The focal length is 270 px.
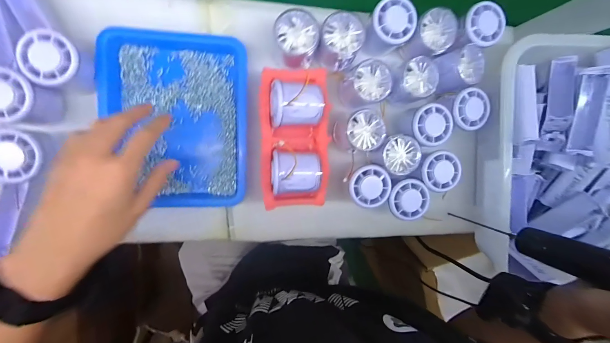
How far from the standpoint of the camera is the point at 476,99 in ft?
1.223

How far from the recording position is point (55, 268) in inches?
9.05

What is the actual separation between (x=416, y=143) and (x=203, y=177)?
0.962ft

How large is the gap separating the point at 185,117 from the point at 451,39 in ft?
1.224

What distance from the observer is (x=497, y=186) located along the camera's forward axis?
0.376m

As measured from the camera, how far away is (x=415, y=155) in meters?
0.375

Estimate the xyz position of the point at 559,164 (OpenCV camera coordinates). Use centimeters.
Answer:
(35.6, -1.0, 38.3)

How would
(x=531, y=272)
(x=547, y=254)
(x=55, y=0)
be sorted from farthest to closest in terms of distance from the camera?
(x=531, y=272) → (x=55, y=0) → (x=547, y=254)

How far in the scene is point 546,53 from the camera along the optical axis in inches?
15.52

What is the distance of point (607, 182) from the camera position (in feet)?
1.360

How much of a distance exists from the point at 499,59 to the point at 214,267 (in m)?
0.589

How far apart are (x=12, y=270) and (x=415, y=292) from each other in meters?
1.050

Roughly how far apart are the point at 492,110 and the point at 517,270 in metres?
0.222

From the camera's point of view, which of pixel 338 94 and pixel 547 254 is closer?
pixel 547 254

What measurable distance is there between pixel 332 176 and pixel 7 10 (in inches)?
17.26

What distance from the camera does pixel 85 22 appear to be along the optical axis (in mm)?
337

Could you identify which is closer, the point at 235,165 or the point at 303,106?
the point at 303,106

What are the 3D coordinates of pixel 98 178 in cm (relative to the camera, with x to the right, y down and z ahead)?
(-17.5, 0.6, 23.2)

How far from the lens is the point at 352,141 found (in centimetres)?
35.0

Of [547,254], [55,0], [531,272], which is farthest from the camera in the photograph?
[531,272]

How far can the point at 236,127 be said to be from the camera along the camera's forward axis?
374mm

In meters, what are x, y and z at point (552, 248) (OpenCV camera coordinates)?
(0.253, 0.079, 0.279)

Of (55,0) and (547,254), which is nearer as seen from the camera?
(547,254)
